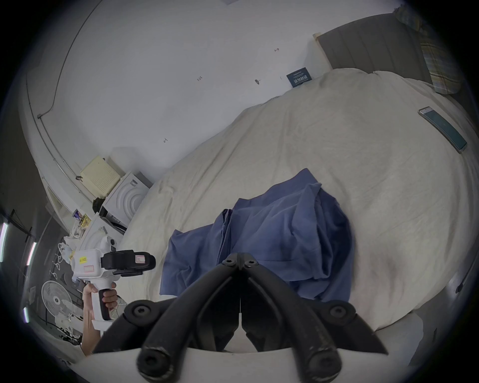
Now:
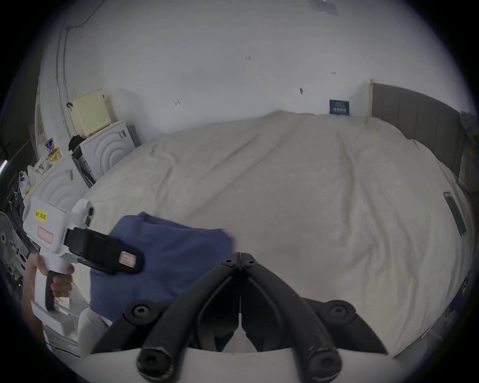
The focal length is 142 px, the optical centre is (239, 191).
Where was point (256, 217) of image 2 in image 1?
[213, 213]
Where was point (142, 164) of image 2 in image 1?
[155, 202]
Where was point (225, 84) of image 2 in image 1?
[193, 108]
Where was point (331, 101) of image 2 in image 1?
[288, 76]
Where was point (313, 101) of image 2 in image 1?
[272, 84]
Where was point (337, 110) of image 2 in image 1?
[299, 81]
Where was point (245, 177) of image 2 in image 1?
[210, 187]
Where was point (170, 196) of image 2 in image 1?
[172, 218]
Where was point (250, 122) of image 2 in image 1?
[224, 132]
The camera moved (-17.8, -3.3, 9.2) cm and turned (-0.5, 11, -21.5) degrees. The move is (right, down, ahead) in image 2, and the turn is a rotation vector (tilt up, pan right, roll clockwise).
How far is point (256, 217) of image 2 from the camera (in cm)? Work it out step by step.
In image 1: (213, 213)
Lens distortion: small
Corrected for the turn = (213, 213) rotated by (0.5, -11, 21.5) degrees = (178, 196)
Parallax in x = 178 - 256 = -78 px
Pixels from centre = 178 - 239 = -61 px
Depth = (focal length × move right - pixels from centre × move ahead) / parallax = (142 × (-17.8) - (-61) × 9.2) / (-78) = (-2527.6 - (-561.2)) / (-78) = -1966.4 / (-78) = 25.2 cm
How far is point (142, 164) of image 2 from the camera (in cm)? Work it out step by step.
In image 1: (155, 202)
Lens distortion: too large to triangulate
Estimated depth ≈ 58.4 cm
